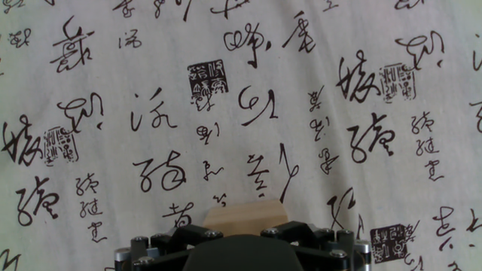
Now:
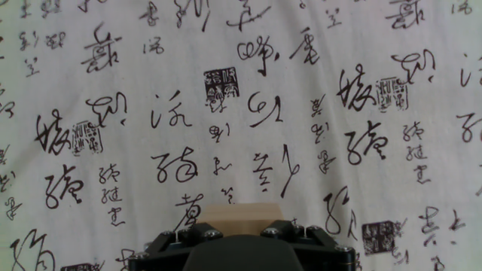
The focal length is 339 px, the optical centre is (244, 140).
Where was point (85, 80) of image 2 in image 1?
[55, 81]
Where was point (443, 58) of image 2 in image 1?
[452, 40]
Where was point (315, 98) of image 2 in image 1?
[312, 91]
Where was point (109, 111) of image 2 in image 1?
[83, 115]
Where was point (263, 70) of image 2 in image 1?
[253, 61]
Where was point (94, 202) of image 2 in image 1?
[72, 217]
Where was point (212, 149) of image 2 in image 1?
[200, 152]
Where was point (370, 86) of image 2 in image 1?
[373, 75]
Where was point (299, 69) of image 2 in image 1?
[293, 58]
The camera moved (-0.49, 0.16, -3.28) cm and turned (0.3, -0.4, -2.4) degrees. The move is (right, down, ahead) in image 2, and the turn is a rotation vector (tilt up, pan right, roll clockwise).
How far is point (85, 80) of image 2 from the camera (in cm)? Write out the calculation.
In image 1: (55, 81)
Lens distortion: small
With the camera's turn undone = (55, 81) rotated by (-0.3, 0.4, 2.4) degrees = (61, 75)
Shift in x = 61 - 85 = -24 px
Pixels from centre = 61 - 244 = -183 px
Depth = (focal length * move right - pixels from centre * move ahead) / shift = (339 * (-0.49) - (-183) * (-3.28)) / (-24) = (-166.11 - 600.24) / (-24) = -766.35 / (-24) = 31.9 cm
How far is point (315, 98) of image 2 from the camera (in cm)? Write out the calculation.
In image 1: (312, 91)
Lens distortion: small
With the camera's turn undone = (312, 91) rotated by (-0.3, 0.4, 2.4) degrees = (316, 96)
Shift in y = 96 - 98 = -2 px, too small to triangulate
Depth by eye: about 31.8 cm
